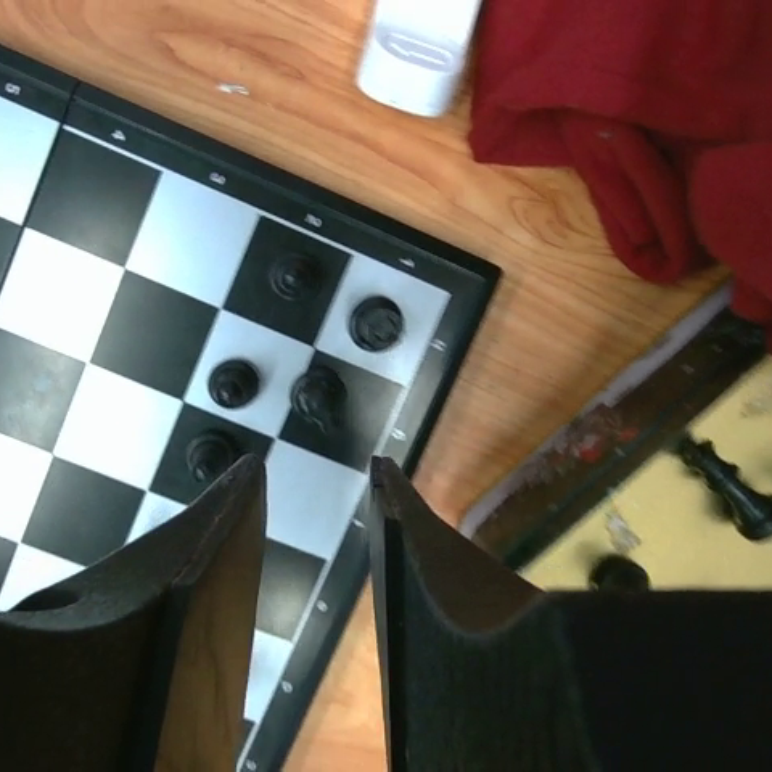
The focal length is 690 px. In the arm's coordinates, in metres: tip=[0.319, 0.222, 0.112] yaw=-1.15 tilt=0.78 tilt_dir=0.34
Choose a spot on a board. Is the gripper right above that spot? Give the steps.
Board: at (16, 245)
Where the gripper would land: (309, 422)
Gap right in the image ≈ -0.088 m
Gap up in the image ≈ 0.055 m
Image right, in the arm's axes = (cos(yaw), sin(yaw)) = (cos(-1.15), sin(-1.15)) = (0.408, -0.913)
Image up, in the arm's axes = (-sin(yaw), cos(yaw)) = (0.913, 0.408)
Move = gap right * image right + gap up * image up = -0.088 * (0.408, -0.913) + 0.055 * (0.913, 0.408) = (0.014, 0.103) m
New position = tip + move = (0.319, 0.222) + (0.014, 0.103) = (0.333, 0.325) m
Distance to move = sqrt(0.014^2 + 0.103^2) = 0.104 m
Lined up (within 0.02 m)? 0.104 >= 0.02, so no
